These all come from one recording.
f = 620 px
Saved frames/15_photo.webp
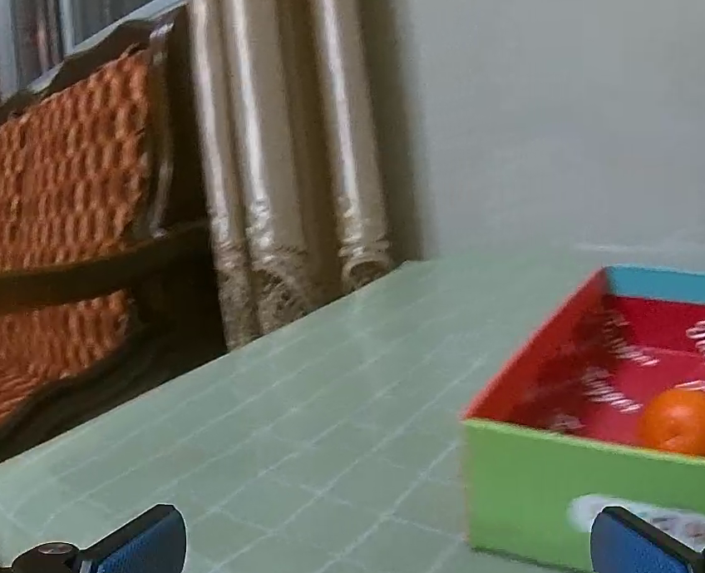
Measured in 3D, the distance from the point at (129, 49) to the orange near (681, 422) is 36 in.
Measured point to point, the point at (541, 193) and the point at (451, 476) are 19 in apart.
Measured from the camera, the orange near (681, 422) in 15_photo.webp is 10 in away.
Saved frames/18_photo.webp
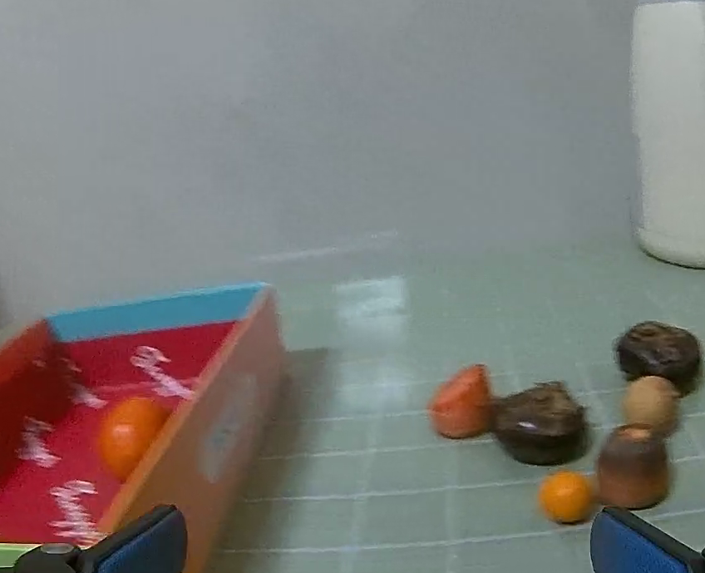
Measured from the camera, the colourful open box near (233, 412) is 11 in away.
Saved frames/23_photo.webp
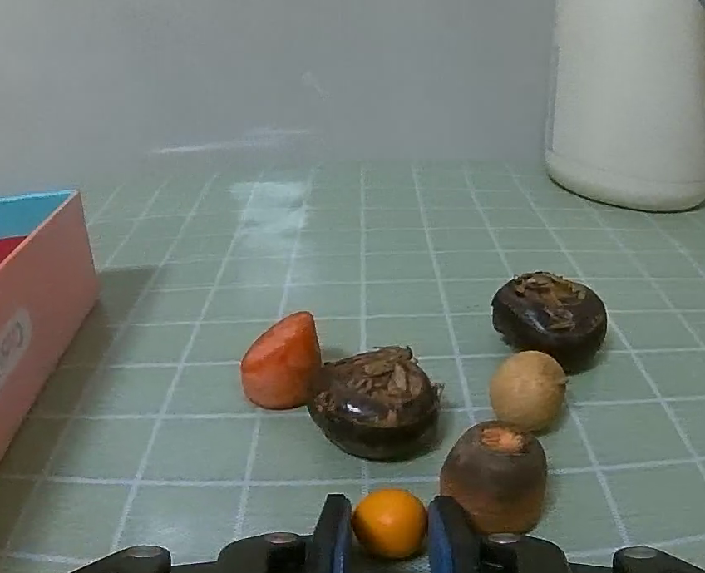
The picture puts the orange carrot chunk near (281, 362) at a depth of 8 in.
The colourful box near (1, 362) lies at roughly 8 in from the camera.
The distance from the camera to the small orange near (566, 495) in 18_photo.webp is 8 in.
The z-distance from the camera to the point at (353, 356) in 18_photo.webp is 16 in.
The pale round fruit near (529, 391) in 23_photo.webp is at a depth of 7 in.
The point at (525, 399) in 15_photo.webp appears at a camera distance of 11 in.
